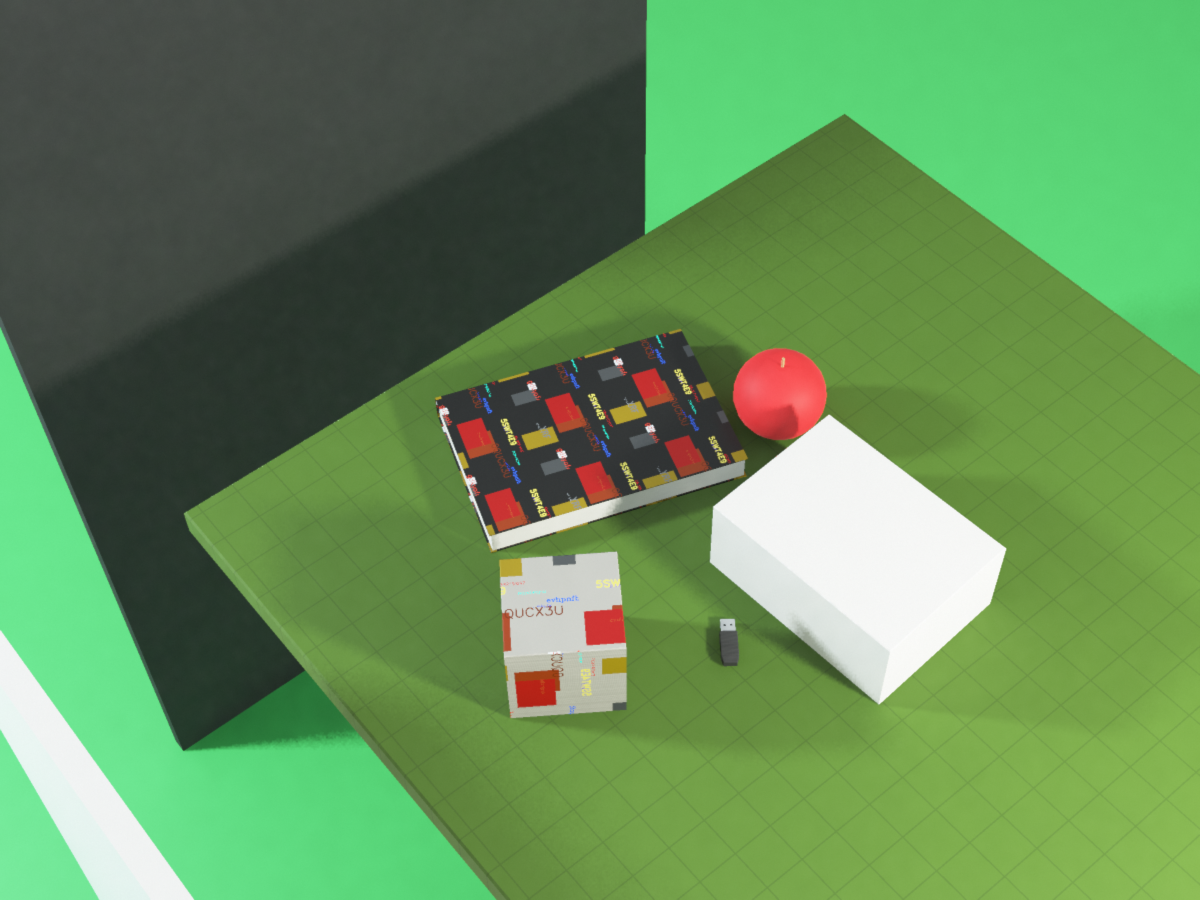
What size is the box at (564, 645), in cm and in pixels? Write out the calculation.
Real size ≈ 12.4 cm
Opposite edges: (558, 556), (569, 713)
Size in the image = √((569 − 558)² + (713 − 556)²) = 157 px
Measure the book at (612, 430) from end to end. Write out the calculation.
Real size ≈ 23.5 cm
Opposite edges: (461, 476), (716, 399)
Size in the image = √((716 − 461)² + (476 − 399)²) = 266 px
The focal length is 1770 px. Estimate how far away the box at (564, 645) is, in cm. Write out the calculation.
Depth = focal length × real size / size in the image = 1770 × 12.4 / 157 = 139.8 cm
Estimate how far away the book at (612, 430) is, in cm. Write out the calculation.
Depth = focal length × real size / size in the image = 1770 × 23.5 / 266 = 156.4 cm
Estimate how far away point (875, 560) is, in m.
1.383
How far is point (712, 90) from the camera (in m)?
3.175
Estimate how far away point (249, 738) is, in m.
2.387
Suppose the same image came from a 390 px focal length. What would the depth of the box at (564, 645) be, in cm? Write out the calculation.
Depth = focal length × real size / size in the image = 390 × 12.4 / 157 = 30.8 cm
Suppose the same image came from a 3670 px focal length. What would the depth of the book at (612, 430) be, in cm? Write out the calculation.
Depth = focal length × real size / size in the image = 3670 × 23.5 / 266 = 324.2 cm
